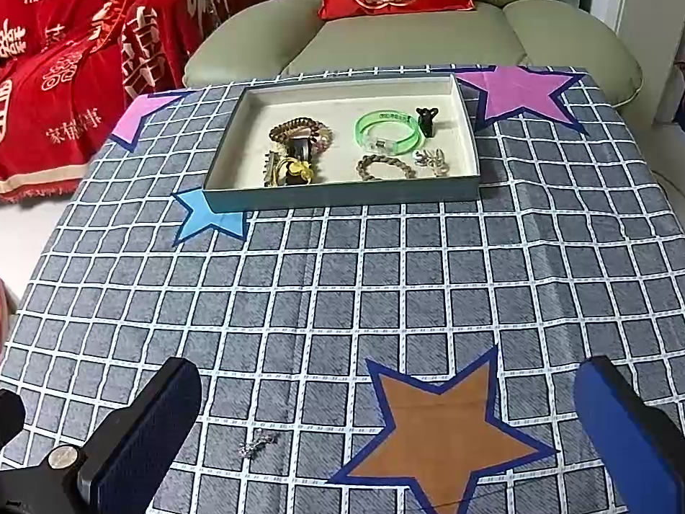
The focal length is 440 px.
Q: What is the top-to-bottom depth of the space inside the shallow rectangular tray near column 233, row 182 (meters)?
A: 0.03
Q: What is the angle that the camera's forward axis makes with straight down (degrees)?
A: 38
